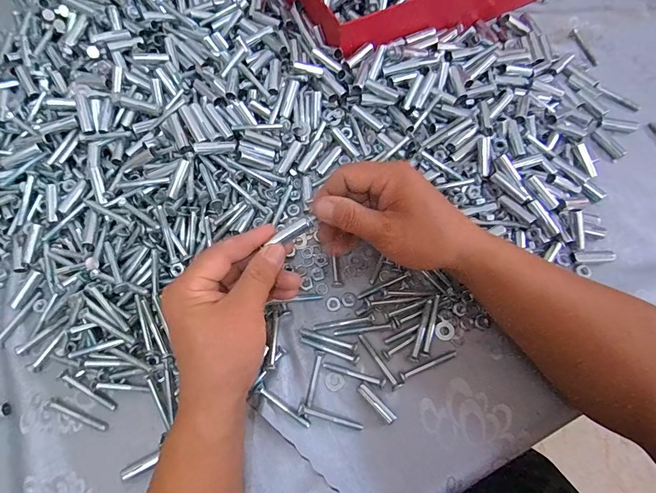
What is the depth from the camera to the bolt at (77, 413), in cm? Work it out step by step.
Edges: (47, 401), (108, 428)
Physical span across the view ≈ 5.7 cm
Span in pixels = √((108 - 47)² + (428 - 401)²) = 67 px
Focal length ≈ 380 px
Depth = focal length · physical span / span in pixels = 380 · 5.7 / 67 = 32.3 cm
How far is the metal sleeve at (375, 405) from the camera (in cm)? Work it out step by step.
Edges: (359, 385), (393, 421)
Physical span across the view ≈ 4.3 cm
Span in pixels = √((393 - 359)² + (421 - 385)²) = 50 px
Depth = focal length · physical span / span in pixels = 380 · 4.3 / 50 = 32.7 cm
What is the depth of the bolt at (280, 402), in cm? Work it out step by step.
Edges: (257, 386), (308, 427)
Physical span across the view ≈ 5.6 cm
Span in pixels = √((308 - 257)² + (427 - 386)²) = 65 px
Depth = focal length · physical span / span in pixels = 380 · 5.6 / 65 = 32.7 cm
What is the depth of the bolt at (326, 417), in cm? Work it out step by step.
Edges: (298, 409), (362, 425)
Physical span across the view ≈ 5.6 cm
Span in pixels = √((362 - 298)² + (425 - 409)²) = 66 px
Depth = focal length · physical span / span in pixels = 380 · 5.6 / 66 = 32.2 cm
